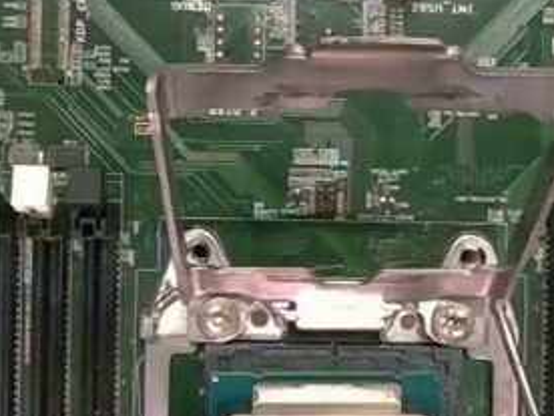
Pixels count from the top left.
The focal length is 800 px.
How far into the scene is the point at 286,344, counting from the camera (mm)? Answer in JSON.
=> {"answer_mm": 161}
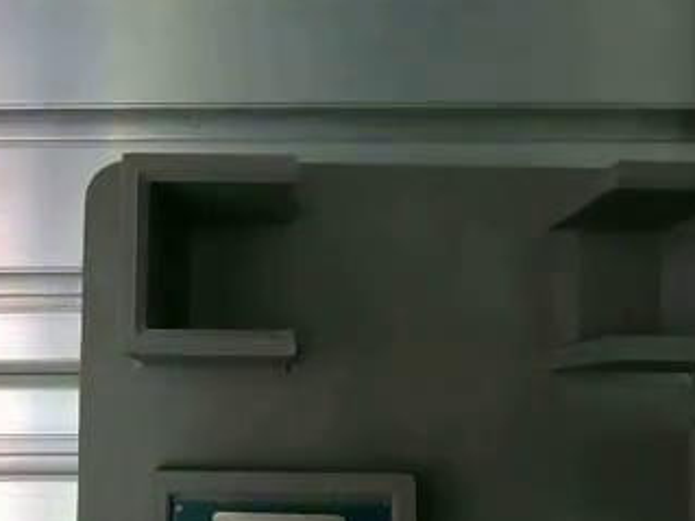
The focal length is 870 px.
How far into the scene is the point at 622,463, counting from the camera (mm)? Answer in JSON.
=> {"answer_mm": 202}
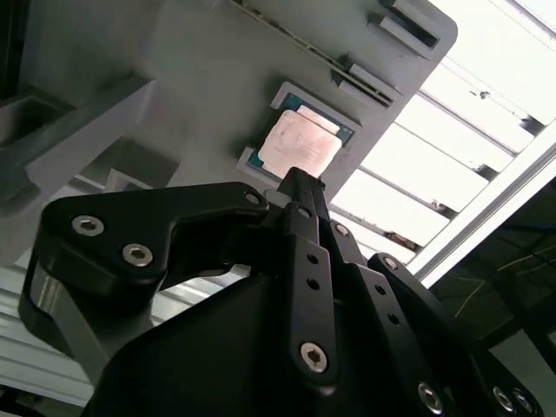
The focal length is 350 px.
How far into the scene is the chip @ 298,142, counting from the camera (mm)? Answer in JSON.
=> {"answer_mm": 215}
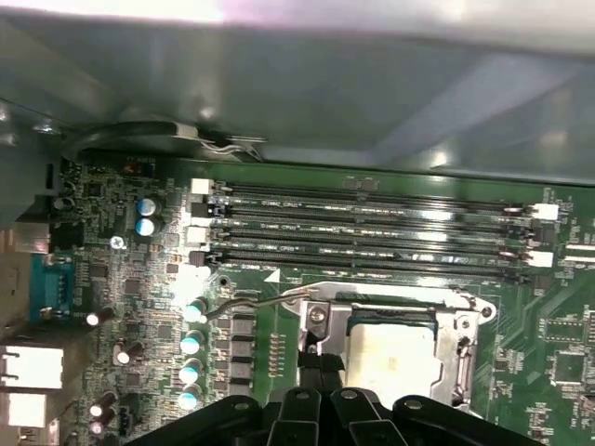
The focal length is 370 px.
How far into the scene is the point at 206,397, counting from the camera (mm)? Answer in JSON.
=> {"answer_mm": 179}
